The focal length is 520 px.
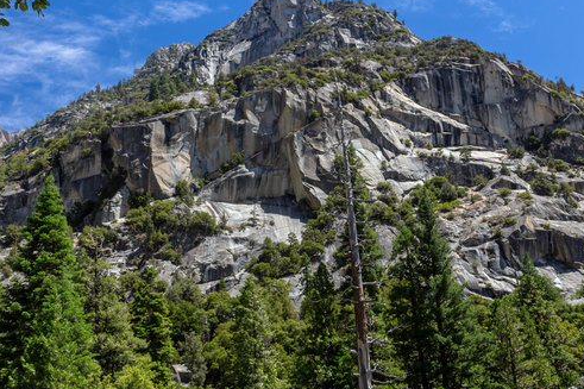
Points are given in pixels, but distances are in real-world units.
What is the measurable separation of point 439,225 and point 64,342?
2307 inches

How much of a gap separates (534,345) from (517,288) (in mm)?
9861

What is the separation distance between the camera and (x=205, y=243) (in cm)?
7529

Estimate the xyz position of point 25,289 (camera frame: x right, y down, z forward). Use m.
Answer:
(-11.56, 4.17, 23.26)

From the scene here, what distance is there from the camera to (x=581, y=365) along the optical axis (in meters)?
25.0

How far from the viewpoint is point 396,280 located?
24322 millimetres

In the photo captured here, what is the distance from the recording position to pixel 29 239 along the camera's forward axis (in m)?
24.4

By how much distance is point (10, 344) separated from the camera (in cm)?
2191

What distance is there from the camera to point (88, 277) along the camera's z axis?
2392 centimetres

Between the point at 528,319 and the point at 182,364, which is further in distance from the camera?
the point at 182,364

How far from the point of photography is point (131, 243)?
3086 inches

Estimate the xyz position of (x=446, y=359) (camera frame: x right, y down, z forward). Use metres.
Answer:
(6.45, 6.89, 21.14)

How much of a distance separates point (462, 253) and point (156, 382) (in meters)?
48.3

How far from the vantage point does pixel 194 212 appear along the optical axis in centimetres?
7898

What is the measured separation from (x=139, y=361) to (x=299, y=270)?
44.7m

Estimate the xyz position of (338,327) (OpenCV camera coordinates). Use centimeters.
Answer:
(187, 533, 2057)

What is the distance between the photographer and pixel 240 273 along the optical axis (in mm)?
69921

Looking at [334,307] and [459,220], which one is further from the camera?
[459,220]

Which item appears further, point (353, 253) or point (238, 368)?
point (238, 368)

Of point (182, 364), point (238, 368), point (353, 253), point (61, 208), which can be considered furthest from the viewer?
point (182, 364)

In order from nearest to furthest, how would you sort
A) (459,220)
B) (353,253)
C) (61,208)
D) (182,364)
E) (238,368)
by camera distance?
1. (353,253)
2. (238,368)
3. (61,208)
4. (182,364)
5. (459,220)

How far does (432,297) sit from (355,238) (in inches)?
313

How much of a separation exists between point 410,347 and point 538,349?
502cm
